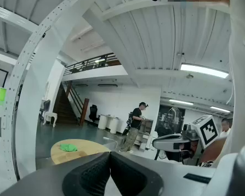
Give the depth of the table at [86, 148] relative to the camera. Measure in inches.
26.7 inches.
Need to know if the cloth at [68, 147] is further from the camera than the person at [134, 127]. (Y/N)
N.
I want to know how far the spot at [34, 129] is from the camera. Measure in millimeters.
504 millimeters.
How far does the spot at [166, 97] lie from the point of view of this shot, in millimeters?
4618 millimeters.
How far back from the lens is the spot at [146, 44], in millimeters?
1906 millimeters.
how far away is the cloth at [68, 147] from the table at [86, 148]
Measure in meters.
0.197 meters.
